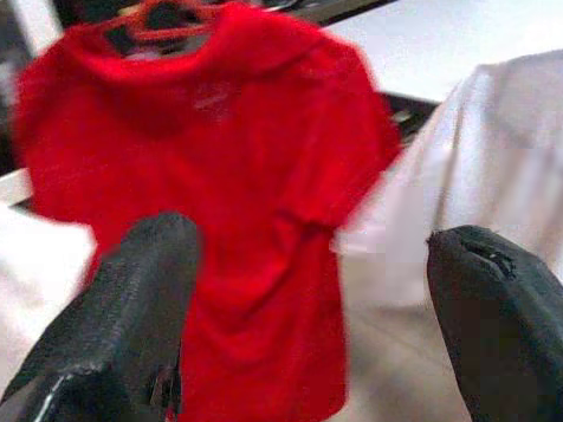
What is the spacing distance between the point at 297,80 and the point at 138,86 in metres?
0.15

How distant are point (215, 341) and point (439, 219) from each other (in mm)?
371

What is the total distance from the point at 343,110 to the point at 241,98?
10.1cm

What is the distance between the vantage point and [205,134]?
1.637 ft

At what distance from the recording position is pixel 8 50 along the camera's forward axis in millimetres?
899

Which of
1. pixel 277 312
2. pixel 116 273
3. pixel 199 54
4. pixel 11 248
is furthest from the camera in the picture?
pixel 277 312

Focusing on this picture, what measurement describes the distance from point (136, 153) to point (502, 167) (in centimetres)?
35.3

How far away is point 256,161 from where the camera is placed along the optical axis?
0.51m

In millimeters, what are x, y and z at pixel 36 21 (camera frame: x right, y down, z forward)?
(-465, -359, 905)

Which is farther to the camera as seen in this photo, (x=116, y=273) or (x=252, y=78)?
(x=252, y=78)

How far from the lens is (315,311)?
0.65 metres

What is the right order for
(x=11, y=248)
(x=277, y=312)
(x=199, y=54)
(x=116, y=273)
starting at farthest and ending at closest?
(x=277, y=312) → (x=199, y=54) → (x=11, y=248) → (x=116, y=273)

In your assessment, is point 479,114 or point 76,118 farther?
point 76,118

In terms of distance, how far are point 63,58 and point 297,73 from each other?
8.68 inches

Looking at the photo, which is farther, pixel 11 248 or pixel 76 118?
pixel 76 118

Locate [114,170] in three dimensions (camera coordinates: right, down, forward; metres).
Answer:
(-0.178, -0.042, 0.514)

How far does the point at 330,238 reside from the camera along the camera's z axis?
563 mm

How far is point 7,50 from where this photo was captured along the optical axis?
898mm

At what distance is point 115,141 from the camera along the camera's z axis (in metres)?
0.50

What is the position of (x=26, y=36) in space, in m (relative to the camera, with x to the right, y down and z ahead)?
(-0.484, -0.332, 0.907)

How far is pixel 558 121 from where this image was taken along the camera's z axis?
0.32 metres

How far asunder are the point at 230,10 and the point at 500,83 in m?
0.24

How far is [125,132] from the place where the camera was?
1.633 feet
